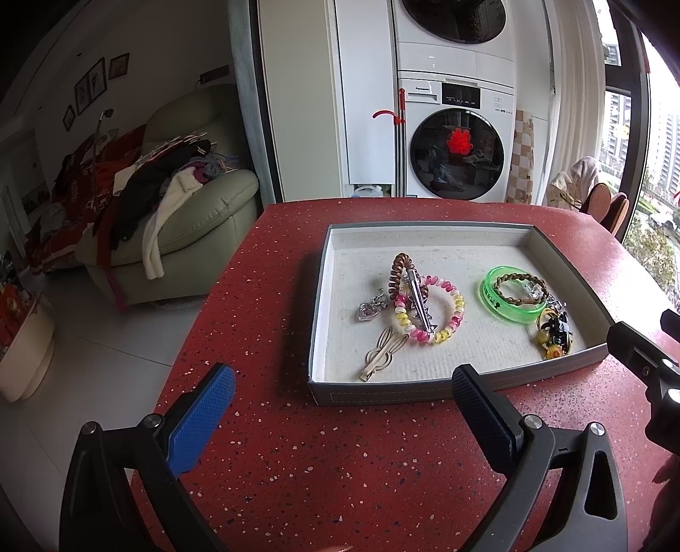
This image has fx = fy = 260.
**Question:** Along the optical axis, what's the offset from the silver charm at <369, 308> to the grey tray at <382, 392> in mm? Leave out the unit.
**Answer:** -80

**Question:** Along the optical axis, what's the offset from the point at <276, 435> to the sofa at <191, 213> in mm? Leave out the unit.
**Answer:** 599

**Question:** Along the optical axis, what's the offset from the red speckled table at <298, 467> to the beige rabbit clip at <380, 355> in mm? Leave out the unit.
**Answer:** 57

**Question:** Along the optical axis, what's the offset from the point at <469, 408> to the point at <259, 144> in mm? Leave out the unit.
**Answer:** 833

